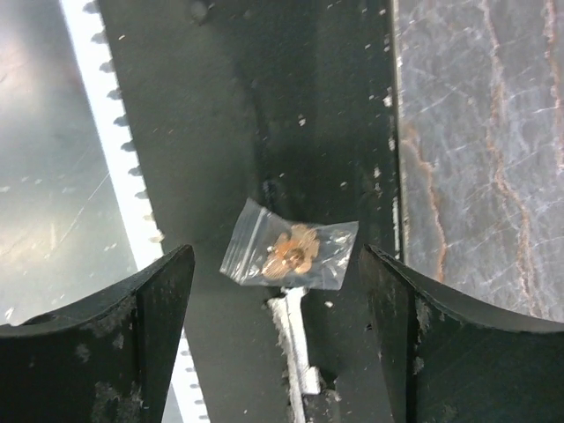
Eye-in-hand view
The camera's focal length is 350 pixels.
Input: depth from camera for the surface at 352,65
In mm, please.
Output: 142 mm.
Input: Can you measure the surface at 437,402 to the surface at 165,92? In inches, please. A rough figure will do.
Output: That's roughly 6 in.
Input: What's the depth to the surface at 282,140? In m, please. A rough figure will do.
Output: Somewhere near 0.15 m.
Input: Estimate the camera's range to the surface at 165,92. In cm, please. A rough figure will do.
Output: Estimated at 14 cm.
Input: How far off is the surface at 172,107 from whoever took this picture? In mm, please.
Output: 144 mm, roughly.
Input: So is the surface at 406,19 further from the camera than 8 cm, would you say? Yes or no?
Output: Yes
